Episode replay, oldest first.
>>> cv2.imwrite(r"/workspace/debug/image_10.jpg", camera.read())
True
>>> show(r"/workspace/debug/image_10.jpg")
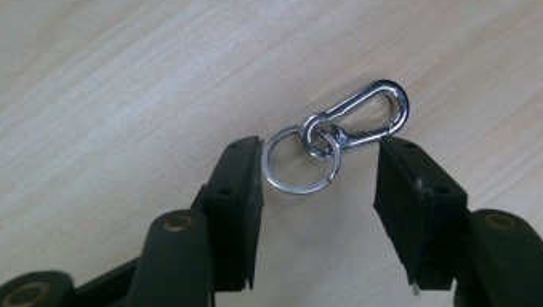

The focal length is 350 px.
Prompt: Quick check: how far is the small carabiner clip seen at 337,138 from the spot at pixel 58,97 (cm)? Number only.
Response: 10.6

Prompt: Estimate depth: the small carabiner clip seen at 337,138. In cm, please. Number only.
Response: 13.9

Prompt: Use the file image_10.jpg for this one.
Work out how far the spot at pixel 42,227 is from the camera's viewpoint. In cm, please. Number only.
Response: 13.2

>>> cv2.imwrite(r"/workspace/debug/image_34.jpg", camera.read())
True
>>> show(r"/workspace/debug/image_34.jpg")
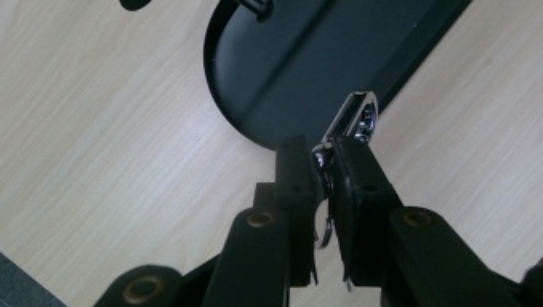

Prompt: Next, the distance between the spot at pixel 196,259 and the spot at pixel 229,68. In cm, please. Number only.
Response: 17.0

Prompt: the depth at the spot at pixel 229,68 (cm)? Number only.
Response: 29.5

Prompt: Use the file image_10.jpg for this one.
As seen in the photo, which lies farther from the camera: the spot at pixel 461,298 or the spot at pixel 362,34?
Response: spot at pixel 362,34

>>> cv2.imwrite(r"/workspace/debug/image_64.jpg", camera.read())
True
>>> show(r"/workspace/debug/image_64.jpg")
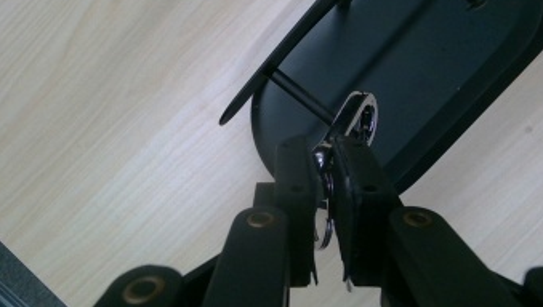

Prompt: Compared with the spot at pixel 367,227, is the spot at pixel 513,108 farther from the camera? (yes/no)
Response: yes

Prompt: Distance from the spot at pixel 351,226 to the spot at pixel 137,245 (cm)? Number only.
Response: 28.3

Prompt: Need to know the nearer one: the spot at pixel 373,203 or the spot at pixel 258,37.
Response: spot at pixel 373,203

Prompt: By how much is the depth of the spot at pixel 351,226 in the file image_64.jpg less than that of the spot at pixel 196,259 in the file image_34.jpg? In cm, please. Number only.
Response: 23.1

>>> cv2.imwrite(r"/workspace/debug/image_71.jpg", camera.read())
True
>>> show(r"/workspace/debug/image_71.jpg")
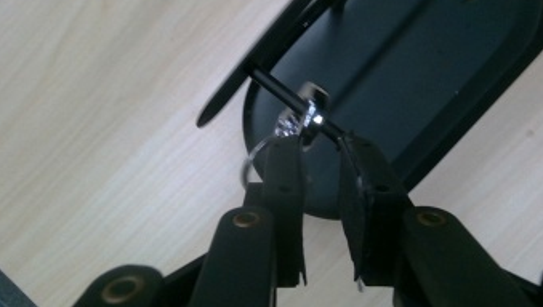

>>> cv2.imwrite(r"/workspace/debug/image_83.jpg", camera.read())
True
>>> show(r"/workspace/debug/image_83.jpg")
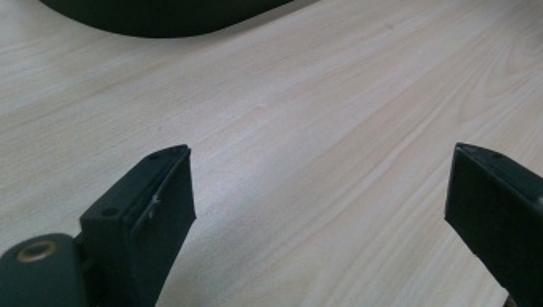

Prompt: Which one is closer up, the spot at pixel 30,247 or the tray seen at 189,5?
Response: spot at pixel 30,247

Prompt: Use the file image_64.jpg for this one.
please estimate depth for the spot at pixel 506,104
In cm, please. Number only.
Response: 28.7

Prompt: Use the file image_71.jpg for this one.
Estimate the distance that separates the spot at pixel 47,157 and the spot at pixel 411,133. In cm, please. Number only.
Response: 31.2

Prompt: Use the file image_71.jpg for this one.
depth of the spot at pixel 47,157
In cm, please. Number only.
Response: 30.8

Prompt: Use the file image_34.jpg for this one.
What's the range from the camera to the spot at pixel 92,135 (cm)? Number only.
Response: 30.8

